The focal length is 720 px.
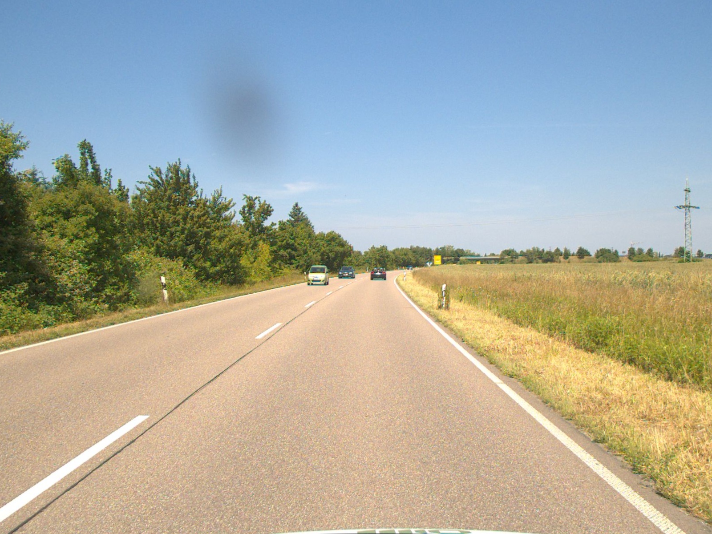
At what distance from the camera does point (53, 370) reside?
10627 millimetres

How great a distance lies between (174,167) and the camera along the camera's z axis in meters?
43.6

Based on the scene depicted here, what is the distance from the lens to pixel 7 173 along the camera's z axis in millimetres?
20381

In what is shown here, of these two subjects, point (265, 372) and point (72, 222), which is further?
point (72, 222)

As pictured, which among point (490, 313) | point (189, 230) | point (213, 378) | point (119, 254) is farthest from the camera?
point (189, 230)

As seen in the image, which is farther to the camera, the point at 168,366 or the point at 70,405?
the point at 168,366

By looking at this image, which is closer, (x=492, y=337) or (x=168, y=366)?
(x=168, y=366)

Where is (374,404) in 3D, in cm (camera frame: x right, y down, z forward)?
(21, 148, 810)

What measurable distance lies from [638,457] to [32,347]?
11.5 metres

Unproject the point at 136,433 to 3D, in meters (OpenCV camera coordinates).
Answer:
(-2.00, 1.44, 6.61)

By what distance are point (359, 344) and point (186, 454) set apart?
28.4ft

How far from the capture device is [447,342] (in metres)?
14.7

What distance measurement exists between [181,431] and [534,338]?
10.1m

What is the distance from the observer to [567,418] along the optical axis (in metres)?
7.37

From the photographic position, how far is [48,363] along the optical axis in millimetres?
11371

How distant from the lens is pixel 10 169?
1906 cm

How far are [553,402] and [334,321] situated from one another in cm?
1261

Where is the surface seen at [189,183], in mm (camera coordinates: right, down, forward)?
(-10211, -4912, 44297)

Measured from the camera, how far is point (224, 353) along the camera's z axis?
41.6 ft

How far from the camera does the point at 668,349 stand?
10234 mm

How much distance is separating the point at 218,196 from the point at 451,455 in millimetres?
48728

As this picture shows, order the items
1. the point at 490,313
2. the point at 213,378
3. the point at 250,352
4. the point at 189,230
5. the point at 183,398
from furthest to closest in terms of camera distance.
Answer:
the point at 189,230 > the point at 490,313 > the point at 250,352 > the point at 213,378 > the point at 183,398

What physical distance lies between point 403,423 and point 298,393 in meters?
1.99
